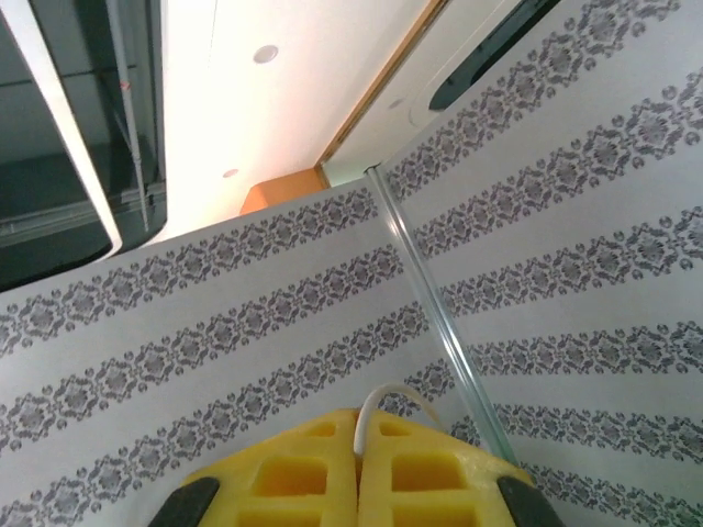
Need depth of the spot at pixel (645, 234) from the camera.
It's roughly 541 mm from the lens.
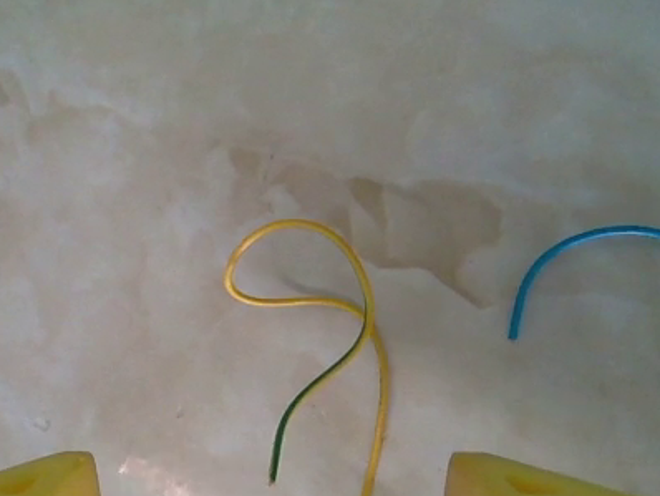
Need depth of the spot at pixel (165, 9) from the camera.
It's roughly 195 mm from the lens.
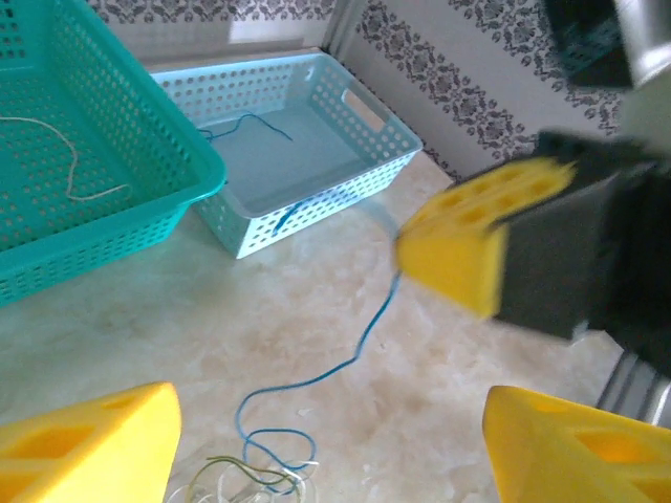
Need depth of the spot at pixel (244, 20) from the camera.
It's roughly 655 mm from the lens.
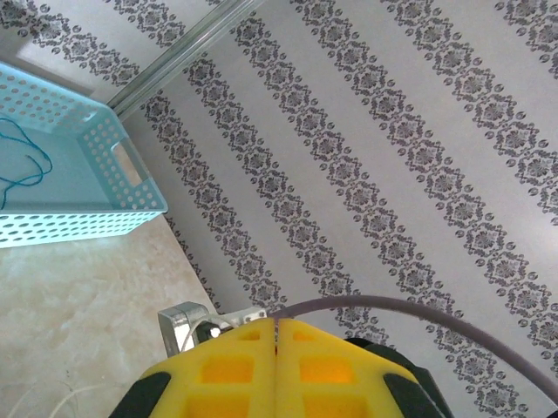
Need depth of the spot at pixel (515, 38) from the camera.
It's roughly 579 mm from the lens.
